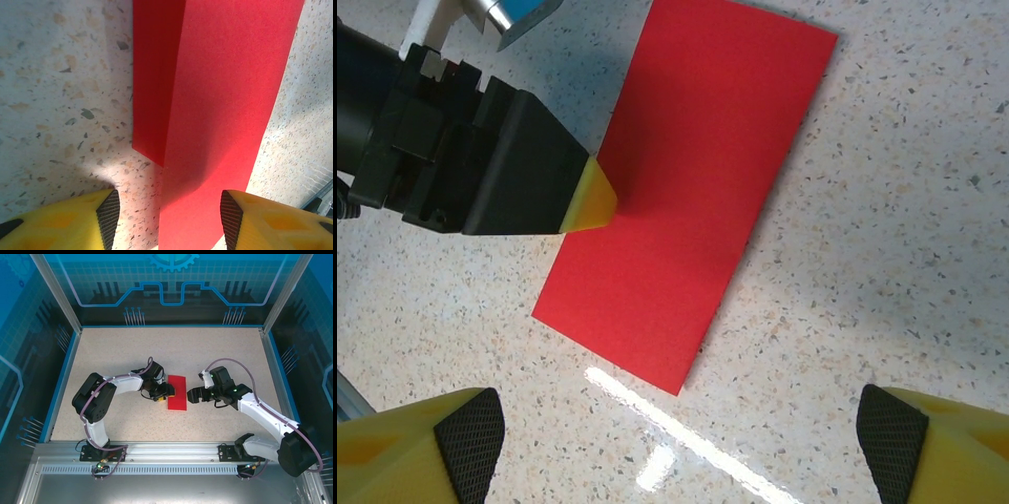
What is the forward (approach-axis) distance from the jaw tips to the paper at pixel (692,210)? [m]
0.141
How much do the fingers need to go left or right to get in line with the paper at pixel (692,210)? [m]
right by 0.008
